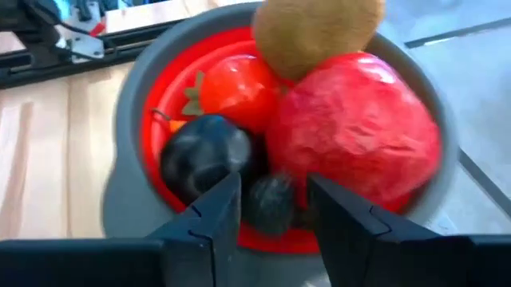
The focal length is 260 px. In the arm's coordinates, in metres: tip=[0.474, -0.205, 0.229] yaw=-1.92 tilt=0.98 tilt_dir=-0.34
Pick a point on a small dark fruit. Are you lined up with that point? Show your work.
Small dark fruit: pixel (271, 202)
Spot straight below the gripper: (278, 191)
Error right in the picture ≈ -0.002 m
Error up in the picture ≈ -0.005 m
Picture right, in the arm's axes = (cos(yaw), sin(yaw)) = (cos(-1.92), sin(-1.92)) = (-0.342, -0.940)
Picture up, in the arm's axes = (-sin(yaw), cos(yaw)) = (0.940, -0.342)
Move = error right * picture right + error up * picture up = -0.002 * (-0.342, -0.940) + (-0.005) * (0.940, -0.342) = (-0.004, 0.004) m
Goal = tip + move = (0.474, -0.205) + (-0.004, 0.004) = (0.470, -0.201) m
Distance to move = sqrt((-0.004)^2 + 0.004^2) = 0.006 m
Lined up (within 0.02 m)? 0.006 < 0.02, so yes
